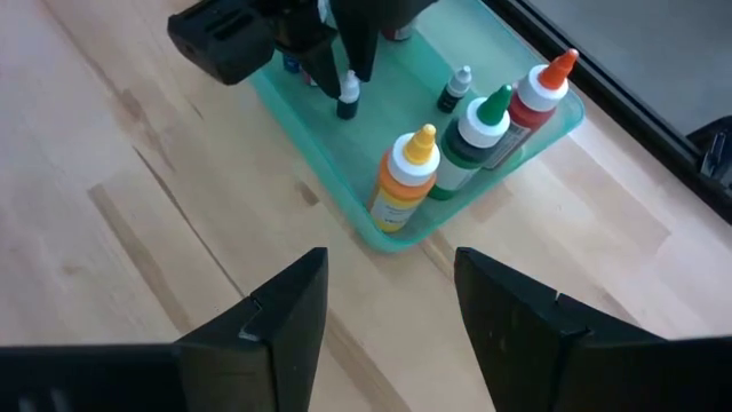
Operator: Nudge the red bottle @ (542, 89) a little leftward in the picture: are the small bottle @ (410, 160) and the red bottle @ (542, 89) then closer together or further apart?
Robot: Closer together
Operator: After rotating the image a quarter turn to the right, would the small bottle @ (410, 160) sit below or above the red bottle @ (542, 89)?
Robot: Above
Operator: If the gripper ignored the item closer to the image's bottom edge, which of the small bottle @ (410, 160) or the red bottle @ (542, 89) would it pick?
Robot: The red bottle
